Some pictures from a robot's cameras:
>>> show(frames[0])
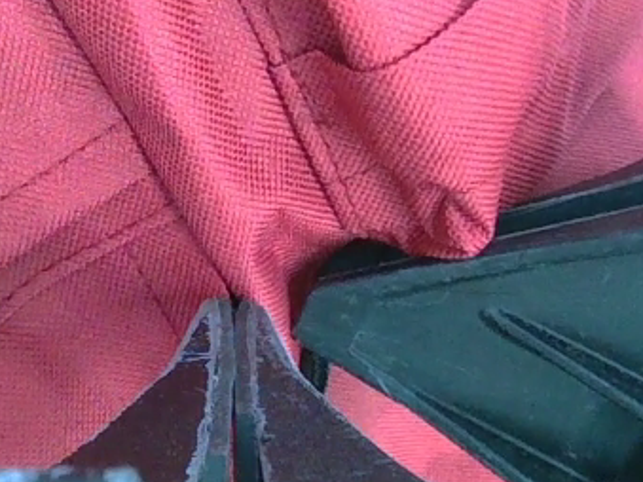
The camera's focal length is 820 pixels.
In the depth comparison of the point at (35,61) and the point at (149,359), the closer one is the point at (35,61).
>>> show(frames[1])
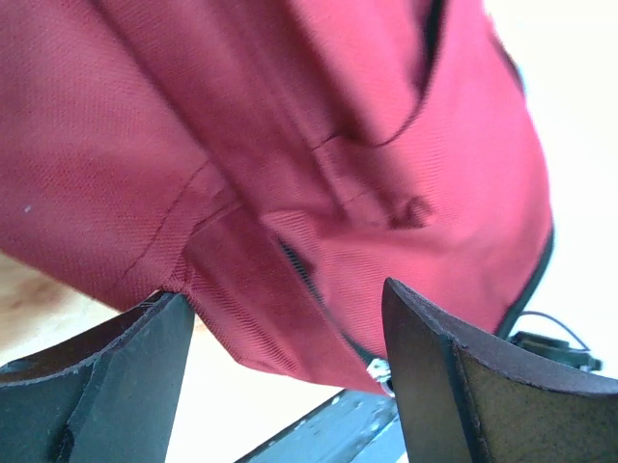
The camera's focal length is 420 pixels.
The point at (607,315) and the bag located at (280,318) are 29.9 inches apart.
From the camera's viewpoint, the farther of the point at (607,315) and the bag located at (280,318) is the point at (607,315).
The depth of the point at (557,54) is 28.6 inches.
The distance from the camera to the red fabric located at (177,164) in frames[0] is 5.3 inches.
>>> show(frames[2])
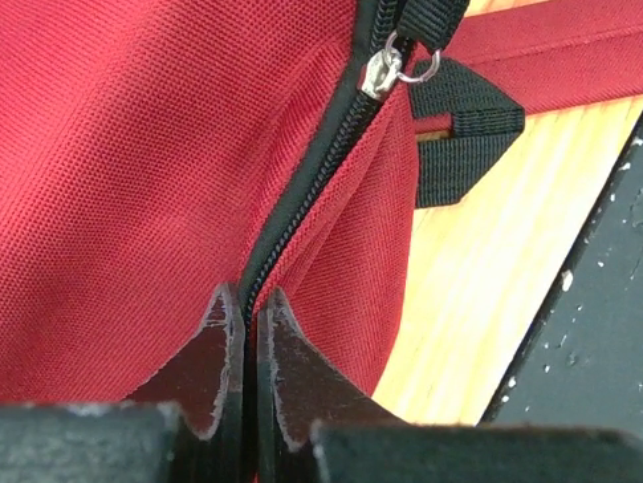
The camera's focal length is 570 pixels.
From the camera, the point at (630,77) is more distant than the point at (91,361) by 3.2 inches.
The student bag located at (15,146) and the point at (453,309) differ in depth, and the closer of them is the student bag located at (15,146).
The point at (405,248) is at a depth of 7.3 inches.
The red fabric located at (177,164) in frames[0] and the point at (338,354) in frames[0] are 1.8 inches apart.
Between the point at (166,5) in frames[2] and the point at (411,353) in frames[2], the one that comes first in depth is the point at (166,5) in frames[2].
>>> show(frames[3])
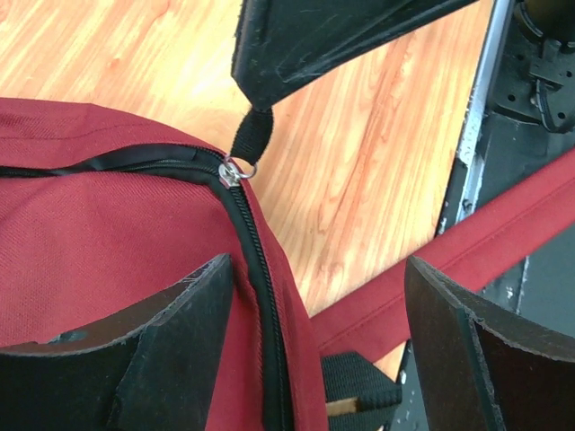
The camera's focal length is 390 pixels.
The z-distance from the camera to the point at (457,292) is 4.0 inches.
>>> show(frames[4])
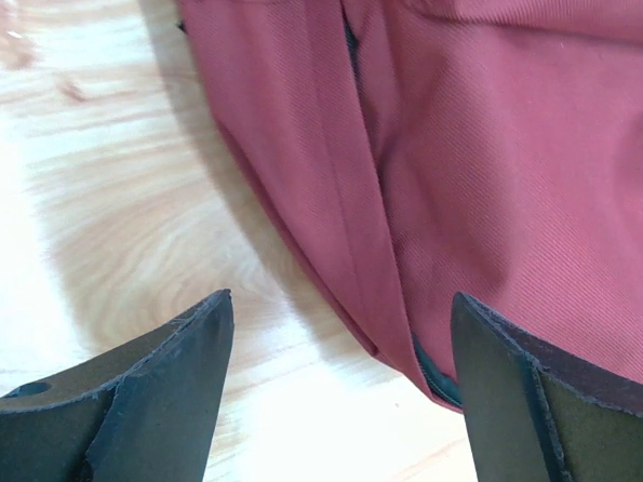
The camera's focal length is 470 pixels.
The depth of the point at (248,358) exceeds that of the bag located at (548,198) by 1.5 inches.
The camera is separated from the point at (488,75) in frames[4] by 6.6 inches.
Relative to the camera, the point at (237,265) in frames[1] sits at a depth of 6.0 inches.
